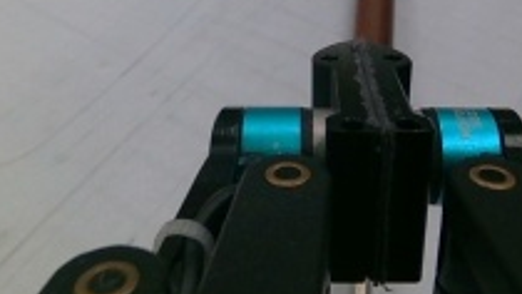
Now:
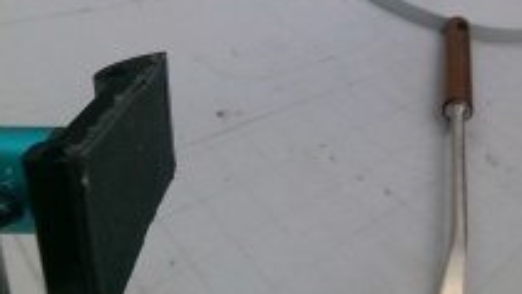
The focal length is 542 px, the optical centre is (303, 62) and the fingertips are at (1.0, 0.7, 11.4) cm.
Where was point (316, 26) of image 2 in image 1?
[115, 8]
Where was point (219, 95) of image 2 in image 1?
out of view
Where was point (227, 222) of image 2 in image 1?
out of view
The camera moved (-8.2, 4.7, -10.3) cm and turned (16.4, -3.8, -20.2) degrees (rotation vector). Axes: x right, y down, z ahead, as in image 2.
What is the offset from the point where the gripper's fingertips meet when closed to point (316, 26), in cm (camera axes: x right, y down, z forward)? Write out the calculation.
Same point in image 1: (115, 8)
Lens distortion: small
Corrected for the turn = (115, 8) rotated by (-16.4, 3.8, 20.2) degrees = (157, 106)
Shift in x = 157 - 316 = -159 px
Pixels from centre = 157 - 303 = -146 px
Depth = (focal length × move right - pixels from centre × move ahead) / shift = (542 × (-8.2) - (-146) × (-10.3)) / (-159) = (-4444.4 - 1503.8) / (-159) = -5948.2 / (-159) = 37.4 cm
Right of the camera = (x - centre x) × depth / focal length = (316 - 303) × 37.4 / 542 = 0.9 cm
Down from the camera = (y - centre y) × depth / focal length = (26 - 62) × 37.4 / 542 = -2.5 cm
From the fingertips = (right, down, depth) - fingertips = (0.9, -2.5, 37.4) - (1.0, 0.7, 11.4) = (-0.1, -3.2, 26.0) cm
Between the fingers? no
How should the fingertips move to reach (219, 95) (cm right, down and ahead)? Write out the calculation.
Same point in image 1: out of view, so can't triangulate
Estimated depth ≈ 28.3 cm
Right of the camera = (x - centre x) × depth / focal length = (219 - 303) × 28.3 / 542 = -4.4 cm
Down from the camera = (y - centre y) × depth / focal length = (95 - 62) × 28.3 / 542 = 1.7 cm
From the fingertips = (right, down, depth) - fingertips = (-4.4, 1.7, 28.3) - (1.0, 0.7, 11.4) = (-5.4, 1.0, 16.9) cm
Between the fingers? no
